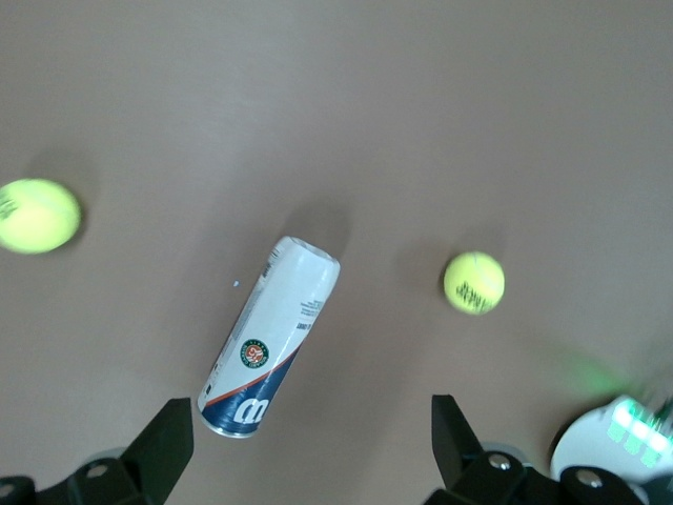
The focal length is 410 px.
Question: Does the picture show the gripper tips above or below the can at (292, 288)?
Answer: below

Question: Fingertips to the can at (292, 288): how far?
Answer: 9.6 in

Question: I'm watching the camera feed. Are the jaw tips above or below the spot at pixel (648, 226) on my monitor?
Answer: below

